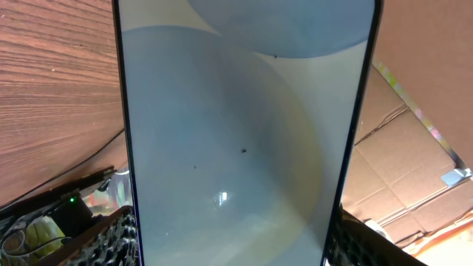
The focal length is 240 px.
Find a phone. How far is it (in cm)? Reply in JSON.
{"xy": [244, 69], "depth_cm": 7.2}
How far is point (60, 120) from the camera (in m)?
0.317
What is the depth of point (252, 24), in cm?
6.8
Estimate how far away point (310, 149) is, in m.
0.078
